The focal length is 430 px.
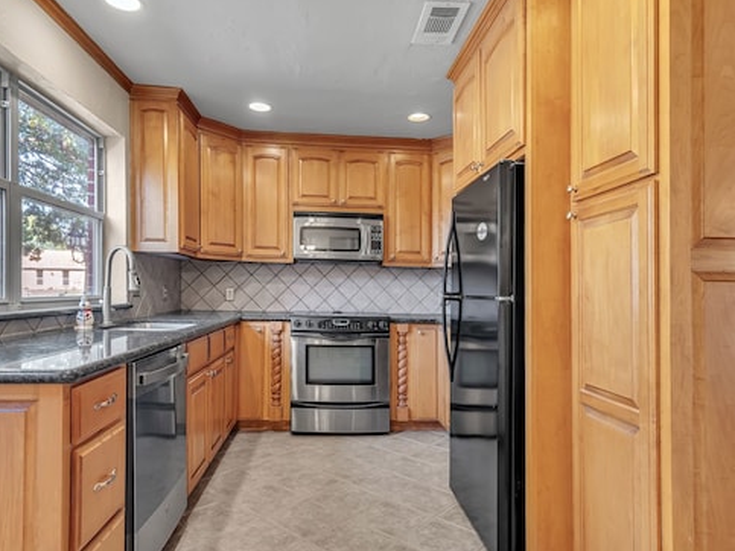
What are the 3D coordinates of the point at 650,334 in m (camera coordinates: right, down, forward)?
(0.76, 0.16, 1.20)

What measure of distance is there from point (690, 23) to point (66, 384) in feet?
6.16

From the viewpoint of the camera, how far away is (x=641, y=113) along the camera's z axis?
1.25m

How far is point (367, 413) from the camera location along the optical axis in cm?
339

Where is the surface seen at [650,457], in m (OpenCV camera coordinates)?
(0.76, 0.49, 1.19)

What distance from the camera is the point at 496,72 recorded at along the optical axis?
6.54 feet

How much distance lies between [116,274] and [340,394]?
5.98 feet

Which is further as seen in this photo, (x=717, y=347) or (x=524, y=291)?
(x=524, y=291)

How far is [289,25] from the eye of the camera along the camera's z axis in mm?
2152

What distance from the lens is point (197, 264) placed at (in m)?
3.87

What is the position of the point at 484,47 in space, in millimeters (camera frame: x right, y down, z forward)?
(549, -1074, 2138)

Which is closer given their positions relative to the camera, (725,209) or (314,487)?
(725,209)

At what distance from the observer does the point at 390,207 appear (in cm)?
383

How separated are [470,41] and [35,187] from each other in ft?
7.48

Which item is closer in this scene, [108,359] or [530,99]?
[108,359]

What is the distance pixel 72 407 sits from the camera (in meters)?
1.14

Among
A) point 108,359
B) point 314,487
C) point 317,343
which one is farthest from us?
point 317,343

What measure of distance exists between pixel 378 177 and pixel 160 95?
1.78 m

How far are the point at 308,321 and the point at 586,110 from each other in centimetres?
239

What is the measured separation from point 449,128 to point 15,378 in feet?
11.0

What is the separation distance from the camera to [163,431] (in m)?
1.75

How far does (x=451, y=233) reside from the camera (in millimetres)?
2356

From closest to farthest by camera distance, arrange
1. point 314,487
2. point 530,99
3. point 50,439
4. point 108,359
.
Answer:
point 50,439
point 108,359
point 530,99
point 314,487
